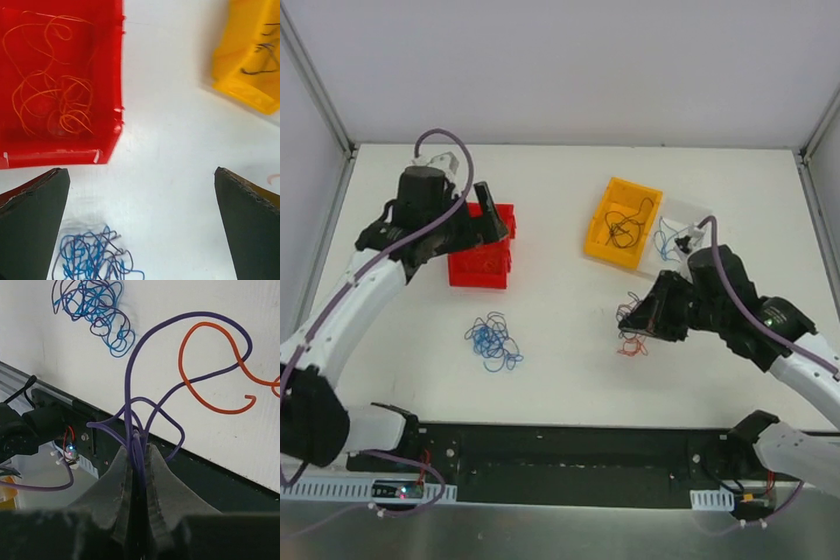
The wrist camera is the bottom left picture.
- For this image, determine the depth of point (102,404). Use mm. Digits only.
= 480
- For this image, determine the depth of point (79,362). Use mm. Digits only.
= 487
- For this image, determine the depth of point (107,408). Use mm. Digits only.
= 473
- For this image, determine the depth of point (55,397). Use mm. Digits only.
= 571
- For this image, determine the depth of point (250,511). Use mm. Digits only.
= 342
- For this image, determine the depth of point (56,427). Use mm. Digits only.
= 551
